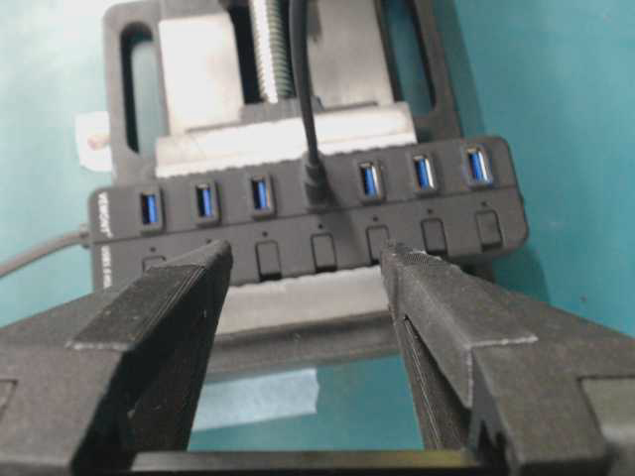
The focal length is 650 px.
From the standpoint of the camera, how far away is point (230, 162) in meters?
0.244

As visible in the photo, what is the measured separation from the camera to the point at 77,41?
319 millimetres

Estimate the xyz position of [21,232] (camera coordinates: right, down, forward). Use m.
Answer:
(-0.133, -0.006, 0.295)

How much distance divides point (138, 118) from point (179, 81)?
0.041 m

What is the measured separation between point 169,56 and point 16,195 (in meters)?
0.097

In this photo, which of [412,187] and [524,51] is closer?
[412,187]

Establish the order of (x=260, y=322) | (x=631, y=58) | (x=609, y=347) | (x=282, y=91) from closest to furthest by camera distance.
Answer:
(x=609, y=347) → (x=260, y=322) → (x=282, y=91) → (x=631, y=58)

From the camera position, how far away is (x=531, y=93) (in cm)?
30.8

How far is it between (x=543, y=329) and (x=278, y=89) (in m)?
0.193

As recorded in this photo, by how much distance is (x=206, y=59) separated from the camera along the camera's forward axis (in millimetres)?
283

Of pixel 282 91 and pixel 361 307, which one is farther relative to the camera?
pixel 282 91

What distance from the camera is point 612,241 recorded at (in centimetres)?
29.0

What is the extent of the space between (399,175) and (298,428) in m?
0.115

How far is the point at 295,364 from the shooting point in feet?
0.805

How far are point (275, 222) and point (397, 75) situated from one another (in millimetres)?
115

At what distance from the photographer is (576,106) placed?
306mm

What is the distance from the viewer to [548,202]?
0.295m

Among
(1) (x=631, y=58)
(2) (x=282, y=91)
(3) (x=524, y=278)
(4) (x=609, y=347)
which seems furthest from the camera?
(1) (x=631, y=58)

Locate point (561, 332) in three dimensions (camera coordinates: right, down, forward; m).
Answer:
(0.035, 0.012, 0.090)

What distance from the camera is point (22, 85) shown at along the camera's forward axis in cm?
31.2

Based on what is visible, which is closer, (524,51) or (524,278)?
(524,278)

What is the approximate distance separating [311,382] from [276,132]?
10.7 cm

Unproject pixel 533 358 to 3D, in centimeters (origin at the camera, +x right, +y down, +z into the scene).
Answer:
(2.9, 1.5, 8.4)
